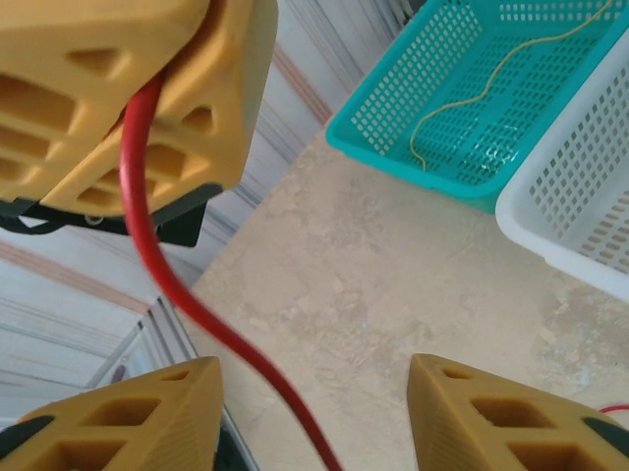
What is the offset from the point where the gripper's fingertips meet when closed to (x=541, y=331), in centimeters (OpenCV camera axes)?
(21.6, 5.9, 26.9)

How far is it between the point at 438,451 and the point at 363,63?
823 millimetres

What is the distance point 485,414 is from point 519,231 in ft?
0.914

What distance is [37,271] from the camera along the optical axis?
2.024ft

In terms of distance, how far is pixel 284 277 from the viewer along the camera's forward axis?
589mm

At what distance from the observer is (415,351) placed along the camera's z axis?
16.58 inches

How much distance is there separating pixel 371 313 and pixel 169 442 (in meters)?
0.428

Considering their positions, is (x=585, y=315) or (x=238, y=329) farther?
(x=238, y=329)

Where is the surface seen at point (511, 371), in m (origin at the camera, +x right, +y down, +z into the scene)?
(0.187, 0.130, 0.360)

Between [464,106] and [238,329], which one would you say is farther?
[238,329]

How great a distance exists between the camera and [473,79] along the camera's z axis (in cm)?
55.9

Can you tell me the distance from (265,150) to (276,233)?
19.3 centimetres

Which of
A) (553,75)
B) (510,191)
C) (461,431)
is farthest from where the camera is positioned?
(553,75)

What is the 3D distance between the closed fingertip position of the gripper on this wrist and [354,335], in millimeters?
394

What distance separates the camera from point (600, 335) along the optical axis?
33.6cm

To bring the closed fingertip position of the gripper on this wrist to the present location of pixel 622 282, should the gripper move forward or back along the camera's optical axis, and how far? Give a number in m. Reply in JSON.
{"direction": "forward", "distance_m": 0.162}

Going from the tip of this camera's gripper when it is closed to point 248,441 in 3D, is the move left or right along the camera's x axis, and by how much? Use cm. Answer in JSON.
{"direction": "left", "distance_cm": 8.2}

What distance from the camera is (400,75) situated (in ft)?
1.792

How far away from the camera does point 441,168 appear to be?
516mm

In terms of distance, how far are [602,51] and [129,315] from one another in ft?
2.607

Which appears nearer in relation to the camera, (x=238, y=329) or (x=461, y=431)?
(x=461, y=431)

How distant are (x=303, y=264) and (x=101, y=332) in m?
0.430

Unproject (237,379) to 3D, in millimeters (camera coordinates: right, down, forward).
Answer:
(-106, 207, 545)

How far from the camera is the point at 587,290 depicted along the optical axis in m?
0.357

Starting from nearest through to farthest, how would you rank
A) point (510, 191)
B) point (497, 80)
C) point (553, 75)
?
point (510, 191) < point (553, 75) < point (497, 80)

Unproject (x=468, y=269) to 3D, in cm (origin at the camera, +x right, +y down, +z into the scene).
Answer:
(17.5, 4.1, 43.2)

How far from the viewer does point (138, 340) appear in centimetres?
72.4
